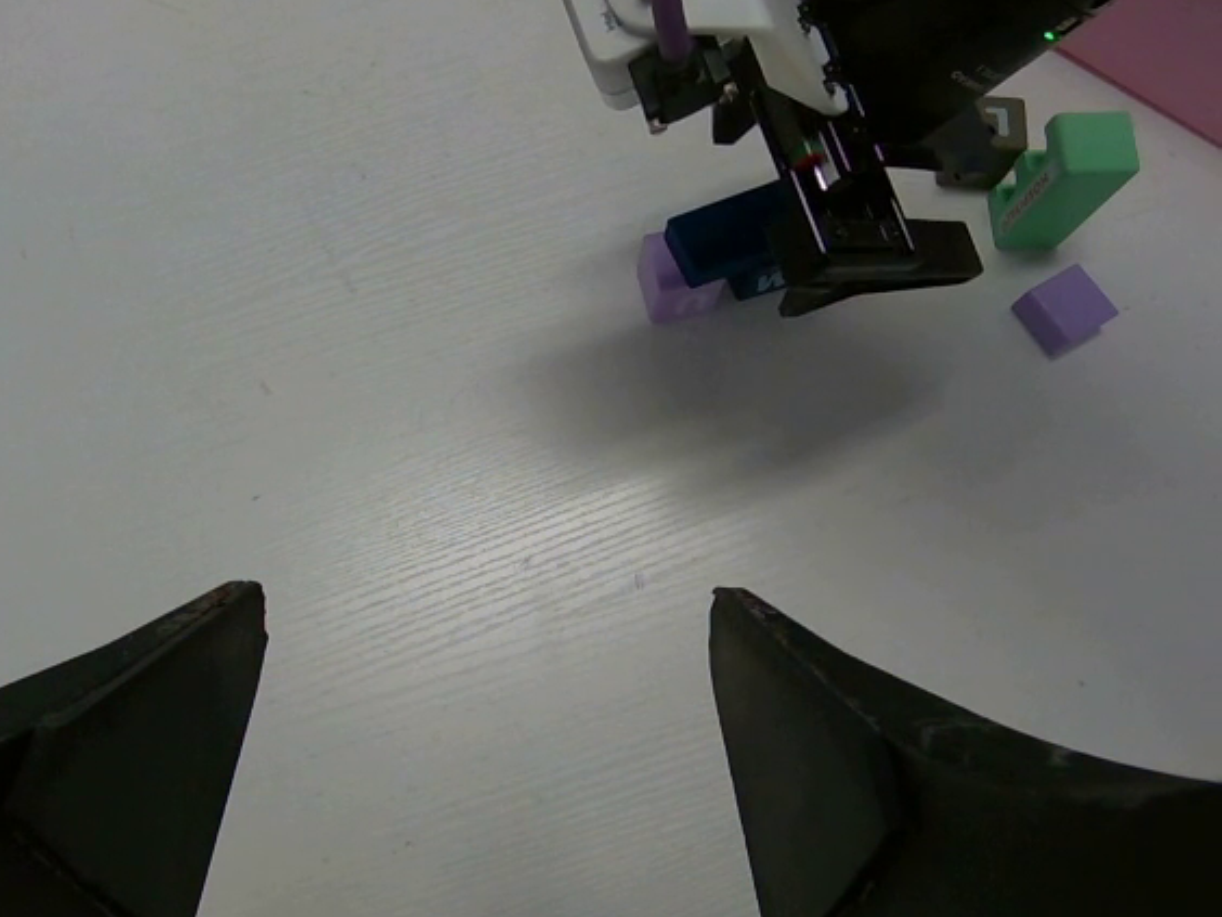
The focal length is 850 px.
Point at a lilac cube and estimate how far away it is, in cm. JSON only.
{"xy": [1064, 311], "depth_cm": 37.9}
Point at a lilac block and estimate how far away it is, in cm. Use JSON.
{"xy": [670, 300], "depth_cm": 37.9}
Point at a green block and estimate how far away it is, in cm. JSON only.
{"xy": [1064, 181], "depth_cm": 35.3}
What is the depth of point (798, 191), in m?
0.243
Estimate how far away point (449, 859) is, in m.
0.340
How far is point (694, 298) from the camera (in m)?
0.380
